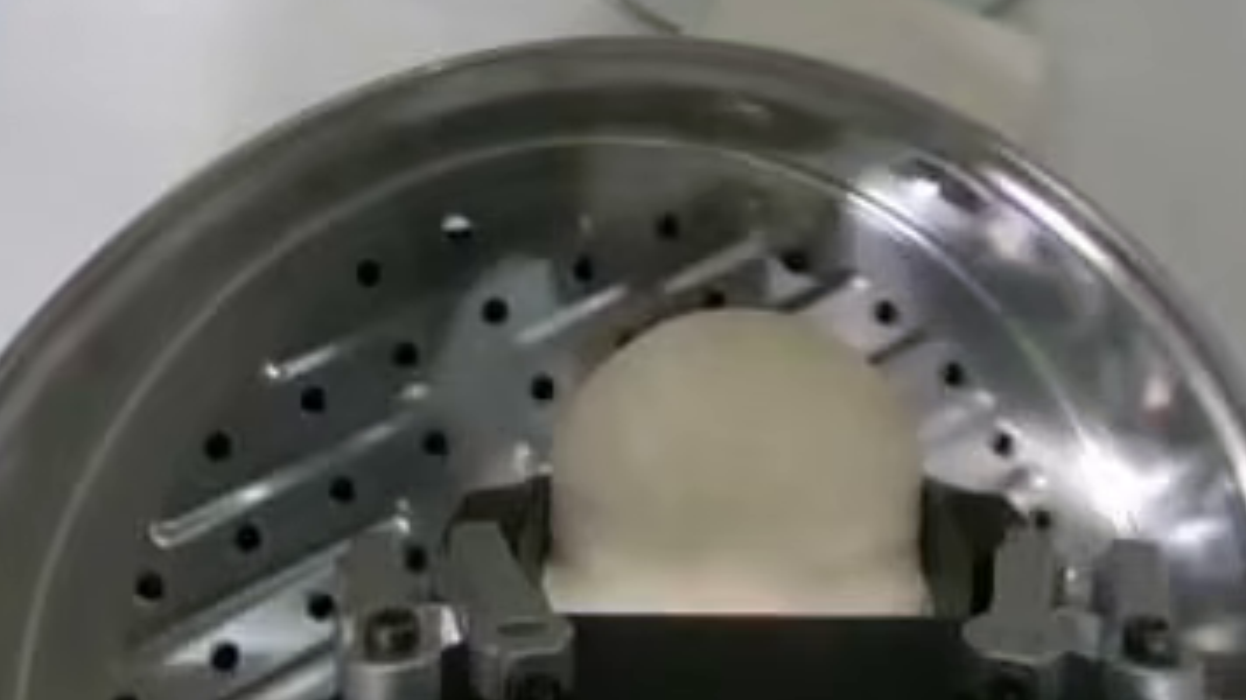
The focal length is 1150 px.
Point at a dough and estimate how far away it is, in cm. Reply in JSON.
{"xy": [740, 453], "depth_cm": 22.5}
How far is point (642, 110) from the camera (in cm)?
25.8
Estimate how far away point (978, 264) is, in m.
0.29
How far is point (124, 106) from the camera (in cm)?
42.9
